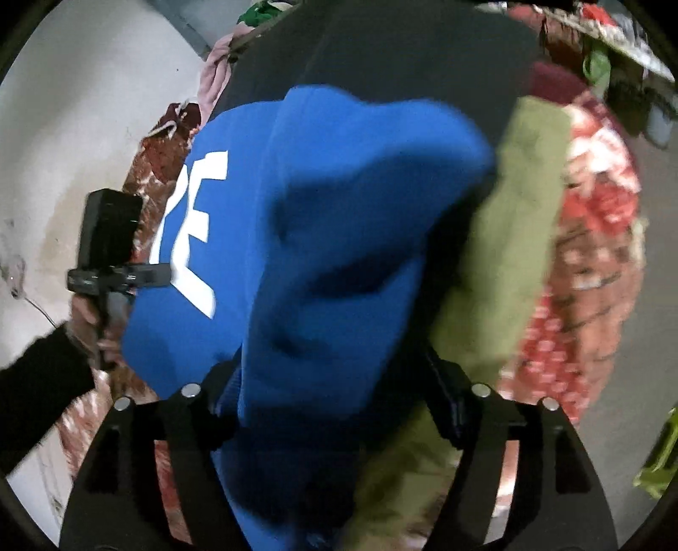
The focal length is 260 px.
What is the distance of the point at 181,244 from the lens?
166 mm

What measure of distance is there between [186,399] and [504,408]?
104 mm

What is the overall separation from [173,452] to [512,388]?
0.552 feet

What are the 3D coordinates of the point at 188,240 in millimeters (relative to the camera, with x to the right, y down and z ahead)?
(-106, -24, 160)

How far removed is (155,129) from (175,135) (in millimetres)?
88

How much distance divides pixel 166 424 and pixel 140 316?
175mm

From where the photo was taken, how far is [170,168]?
63.5 centimetres

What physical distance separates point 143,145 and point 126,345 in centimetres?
88.3

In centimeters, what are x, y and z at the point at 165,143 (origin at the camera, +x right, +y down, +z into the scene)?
(-60.2, -45.4, 67.1)

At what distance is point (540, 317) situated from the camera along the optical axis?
0.124 metres

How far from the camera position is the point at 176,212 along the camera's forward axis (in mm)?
179

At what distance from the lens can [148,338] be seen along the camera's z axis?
16.8cm

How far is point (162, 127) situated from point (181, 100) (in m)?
0.168

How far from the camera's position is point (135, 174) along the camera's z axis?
67.6 cm

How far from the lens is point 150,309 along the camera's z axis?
0.174 meters

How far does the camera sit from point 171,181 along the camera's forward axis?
619 millimetres

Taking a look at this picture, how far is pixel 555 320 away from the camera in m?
0.116

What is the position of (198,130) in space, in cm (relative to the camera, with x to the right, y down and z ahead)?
(-42.1, -43.2, 61.1)
